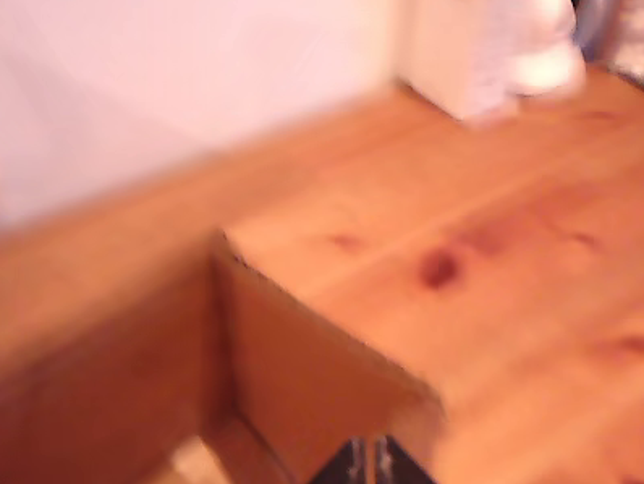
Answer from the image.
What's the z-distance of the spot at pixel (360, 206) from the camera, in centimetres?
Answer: 56.2 centimetres
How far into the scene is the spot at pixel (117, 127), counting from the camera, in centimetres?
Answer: 54.1 centimetres
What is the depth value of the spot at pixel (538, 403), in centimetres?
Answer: 42.1 centimetres
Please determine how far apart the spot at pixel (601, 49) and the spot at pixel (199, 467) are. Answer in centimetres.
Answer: 56.1 centimetres
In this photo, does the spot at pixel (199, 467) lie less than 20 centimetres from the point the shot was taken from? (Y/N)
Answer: N
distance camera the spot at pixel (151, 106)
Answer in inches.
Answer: 21.5 inches
